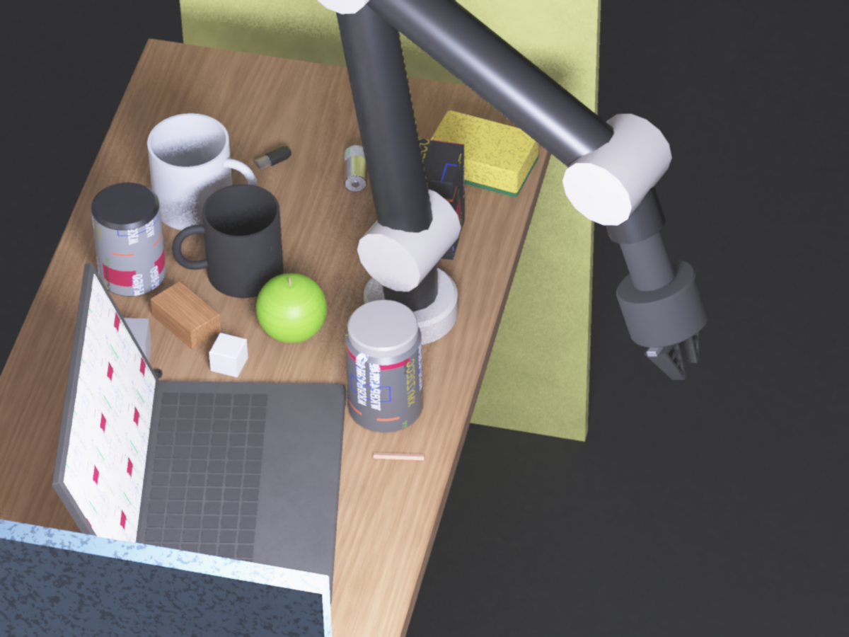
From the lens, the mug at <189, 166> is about three hundred eighty-four centimetres away.
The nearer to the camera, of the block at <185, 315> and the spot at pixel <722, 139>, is the block at <185, 315>.
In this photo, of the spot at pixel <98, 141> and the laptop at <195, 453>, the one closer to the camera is the laptop at <195, 453>.
